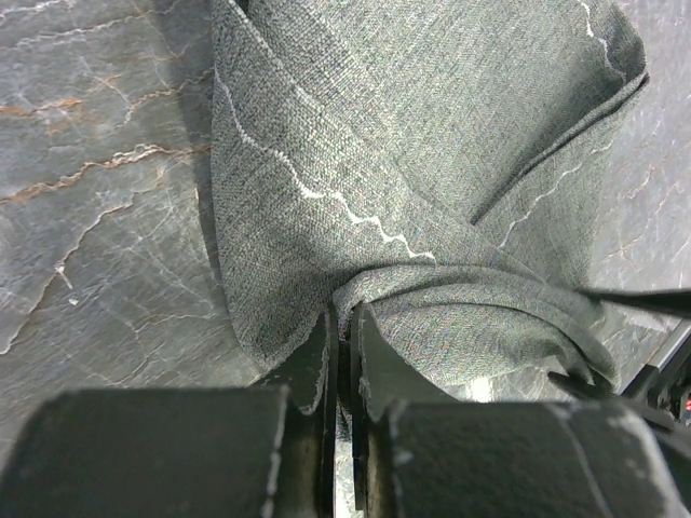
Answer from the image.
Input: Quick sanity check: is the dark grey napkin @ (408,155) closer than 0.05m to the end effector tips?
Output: nope
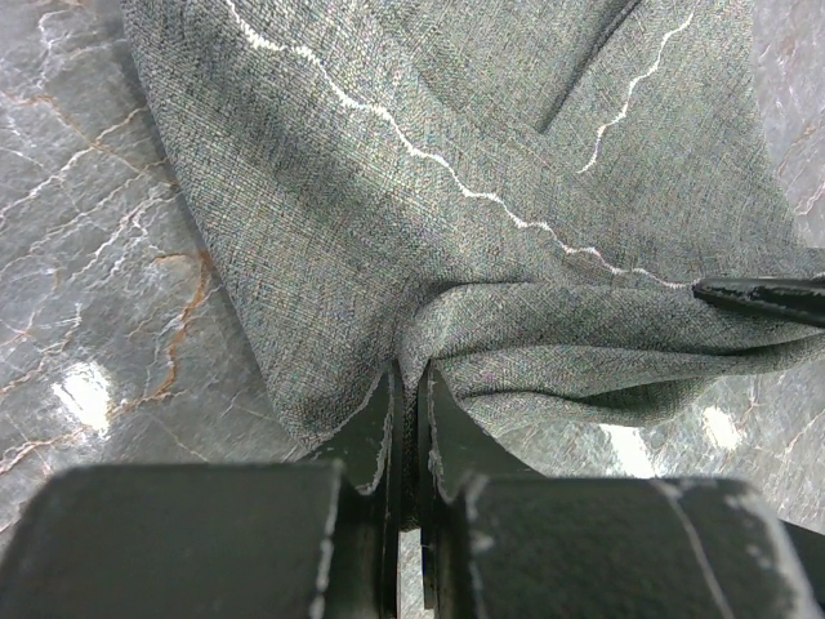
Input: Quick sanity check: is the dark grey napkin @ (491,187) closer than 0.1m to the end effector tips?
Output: yep
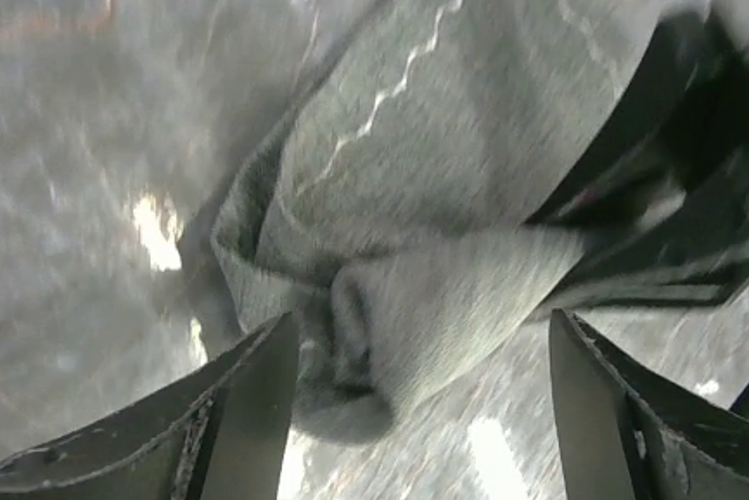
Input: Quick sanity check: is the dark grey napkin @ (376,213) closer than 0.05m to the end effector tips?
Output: nope
